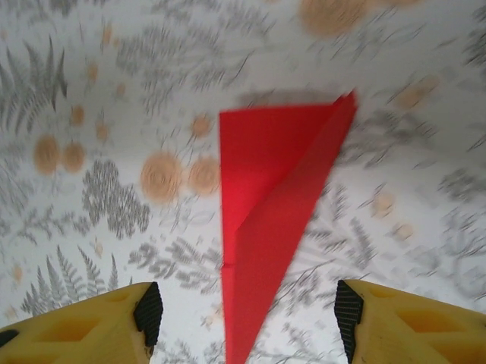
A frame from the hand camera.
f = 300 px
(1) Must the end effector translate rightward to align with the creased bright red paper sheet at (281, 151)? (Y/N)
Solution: Y
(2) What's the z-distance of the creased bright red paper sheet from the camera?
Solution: 18.9 centimeters
